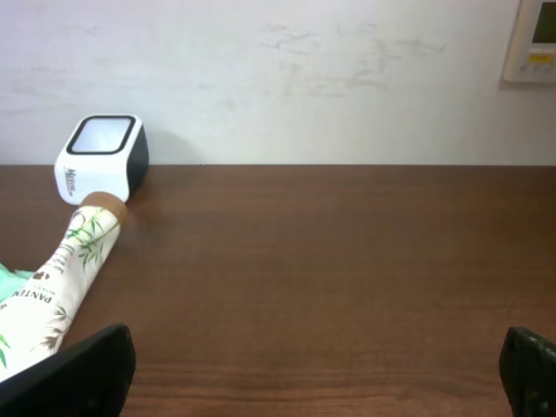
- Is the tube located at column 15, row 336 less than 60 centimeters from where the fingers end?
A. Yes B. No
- A
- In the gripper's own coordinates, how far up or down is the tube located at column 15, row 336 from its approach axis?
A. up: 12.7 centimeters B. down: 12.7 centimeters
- B
